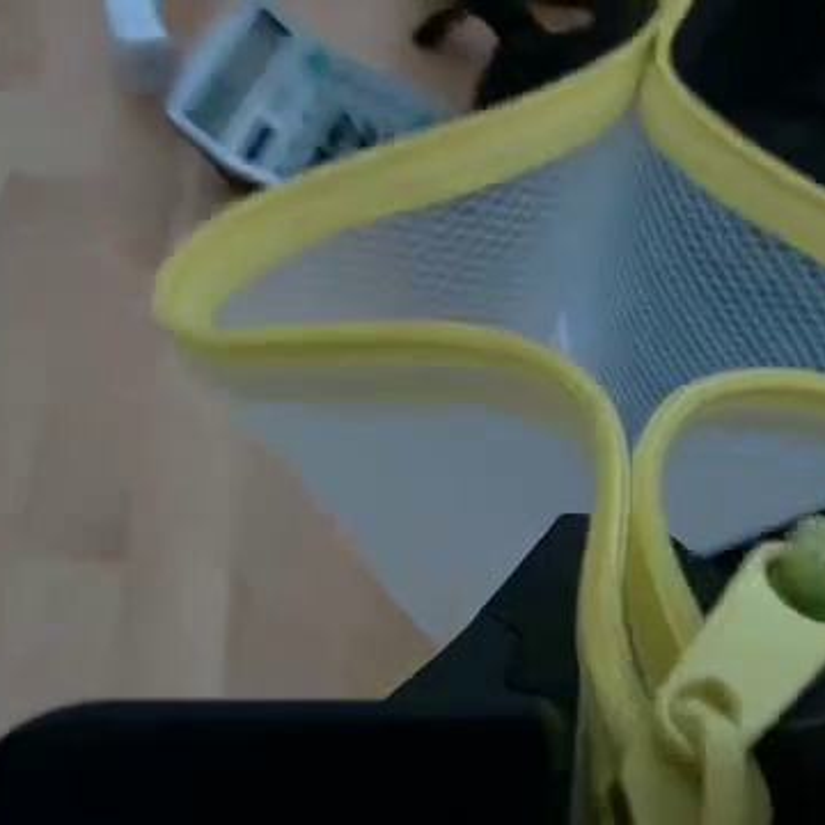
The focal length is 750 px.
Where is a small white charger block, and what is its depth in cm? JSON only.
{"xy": [147, 58], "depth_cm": 41.5}
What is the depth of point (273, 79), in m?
0.42
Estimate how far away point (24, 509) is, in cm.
31.7
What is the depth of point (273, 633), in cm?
32.2
